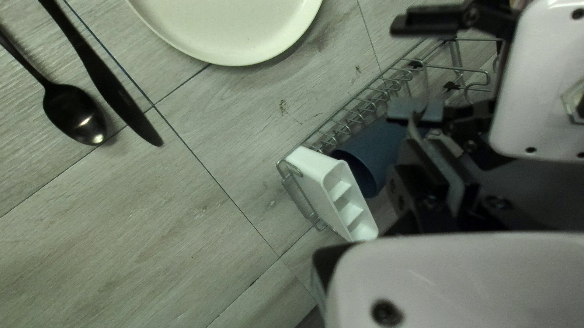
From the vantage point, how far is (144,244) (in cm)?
40.5

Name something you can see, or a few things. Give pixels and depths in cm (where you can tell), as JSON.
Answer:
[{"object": "wire rack", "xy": [365, 97]}, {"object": "dark blue cup", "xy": [380, 142], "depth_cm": 45.2}, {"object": "white holder", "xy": [313, 173], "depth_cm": 40.2}]

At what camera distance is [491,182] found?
667 millimetres

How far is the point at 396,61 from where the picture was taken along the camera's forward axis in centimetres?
53.1

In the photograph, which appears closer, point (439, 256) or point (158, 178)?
point (439, 256)

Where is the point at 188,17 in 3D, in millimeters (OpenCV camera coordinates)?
(-107, -155, 350)

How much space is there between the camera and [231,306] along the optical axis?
1.670 ft

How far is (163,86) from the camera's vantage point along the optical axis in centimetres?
36.1

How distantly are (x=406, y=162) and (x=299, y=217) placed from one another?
390 mm

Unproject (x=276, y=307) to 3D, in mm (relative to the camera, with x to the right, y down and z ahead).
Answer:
(-22, 251, 564)

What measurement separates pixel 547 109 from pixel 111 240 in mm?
426

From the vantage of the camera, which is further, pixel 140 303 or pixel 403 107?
pixel 140 303

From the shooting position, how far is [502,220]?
0.11 metres

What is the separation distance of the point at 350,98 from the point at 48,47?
1.233ft

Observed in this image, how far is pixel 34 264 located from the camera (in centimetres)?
34.7

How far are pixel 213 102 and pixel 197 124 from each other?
0.111 feet

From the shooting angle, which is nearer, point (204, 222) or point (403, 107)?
point (403, 107)

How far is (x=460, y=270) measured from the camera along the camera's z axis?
2.92 inches
